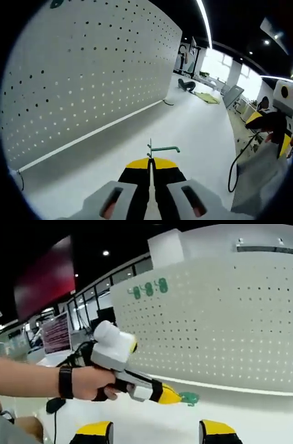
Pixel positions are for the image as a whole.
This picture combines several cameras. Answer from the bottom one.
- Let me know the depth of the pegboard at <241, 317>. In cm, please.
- About 28.6 cm
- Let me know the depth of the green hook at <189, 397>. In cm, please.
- About 23.9 cm
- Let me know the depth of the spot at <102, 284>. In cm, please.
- About 489.6 cm
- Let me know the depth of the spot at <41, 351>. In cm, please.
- About 318.8 cm
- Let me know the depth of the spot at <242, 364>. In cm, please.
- About 30.8 cm
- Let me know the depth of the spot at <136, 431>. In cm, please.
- About 27.5 cm
